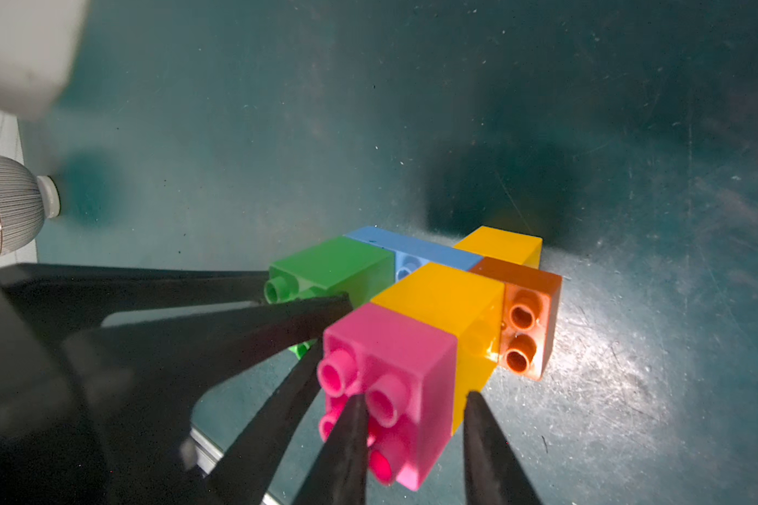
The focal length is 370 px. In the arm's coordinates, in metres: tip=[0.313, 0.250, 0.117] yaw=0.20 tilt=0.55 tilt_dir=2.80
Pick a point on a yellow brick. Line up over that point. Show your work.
Yellow brick: at (451, 299)
Going straight down, the gripper lands at: (406, 418)
Offset right in the image ≈ 0.002 m
Offset up in the image ≈ 0.022 m
Image right, in the arm's axes = (cos(yaw), sin(yaw)) = (cos(0.20), sin(0.20)) = (0.980, 0.199)
Image up, in the arm's axes = (-sin(yaw), cos(yaw)) = (-0.199, 0.980)
Move = offset right * image right + offset up * image up = 0.002 * (0.980, 0.199) + 0.022 * (-0.199, 0.980) = (-0.002, 0.022) m
Goal = tip + move = (0.313, 0.250) + (-0.002, 0.022) = (0.311, 0.272) m
Length of the move = sqrt((-0.002)^2 + 0.022^2) = 0.022 m
Lined up before the move (within 0.02 m)? 0.022 >= 0.02, so no
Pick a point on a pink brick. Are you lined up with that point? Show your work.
Pink brick: at (389, 355)
Going straight down, the gripper lands at: (406, 418)
Offset right in the image ≈ -0.001 m
Offset up in the image ≈ 0.020 m
Image right, in the arm's axes = (cos(yaw), sin(yaw)) = (cos(0.20), sin(0.20)) = (0.980, 0.199)
Image up, in the arm's axes = (-sin(yaw), cos(yaw)) = (-0.199, 0.980)
Move = offset right * image right + offset up * image up = -0.001 * (0.980, 0.199) + 0.020 * (-0.199, 0.980) = (-0.005, 0.019) m
Goal = tip + move = (0.313, 0.250) + (-0.005, 0.019) = (0.308, 0.269) m
Length of the move = sqrt((-0.005)^2 + 0.019^2) = 0.01965 m
Lined up (within 0.02 m)? 0.01965 < 0.02, so yes
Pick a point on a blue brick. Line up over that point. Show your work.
Blue brick: at (415, 251)
Going straight down, the gripper lands at: (406, 418)
Offset right in the image ≈ -0.026 m, after correcting for the viewing angle (in raw pixels, the point is right of the landing spot)
Offset up in the image ≈ 0.024 m
Image right, in the arm's axes = (cos(yaw), sin(yaw)) = (cos(0.20), sin(0.20)) = (0.980, 0.199)
Image up, in the arm's axes = (-sin(yaw), cos(yaw)) = (-0.199, 0.980)
Move = offset right * image right + offset up * image up = -0.026 * (0.980, 0.199) + 0.024 * (-0.199, 0.980) = (-0.030, 0.018) m
Goal = tip + move = (0.313, 0.250) + (-0.030, 0.018) = (0.283, 0.268) m
Length of the move = sqrt((-0.030)^2 + 0.018^2) = 0.035 m
Lined up before the move (within 0.02 m)? 0.035 >= 0.02, so no
